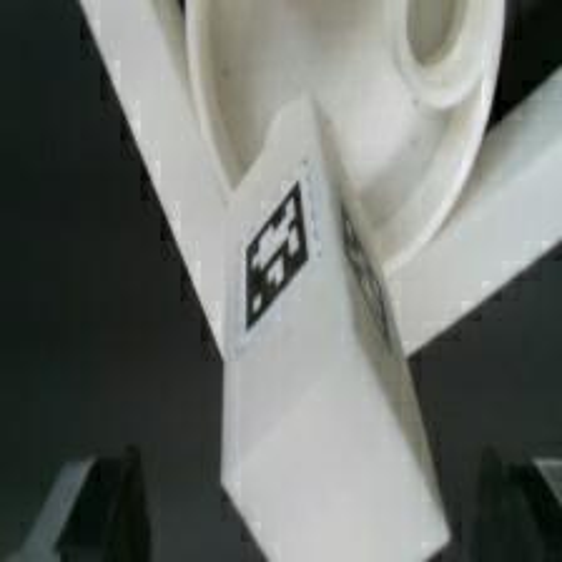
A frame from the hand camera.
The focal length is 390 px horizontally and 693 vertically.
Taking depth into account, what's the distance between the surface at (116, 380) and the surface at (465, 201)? 165 millimeters
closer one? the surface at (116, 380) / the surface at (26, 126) the surface at (26, 126)
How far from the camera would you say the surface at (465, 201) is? 150 millimeters
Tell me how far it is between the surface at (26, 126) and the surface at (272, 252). 127 millimeters
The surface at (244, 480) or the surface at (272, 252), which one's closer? the surface at (244, 480)
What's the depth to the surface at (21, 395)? 201 millimeters
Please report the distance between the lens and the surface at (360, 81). 156 millimeters
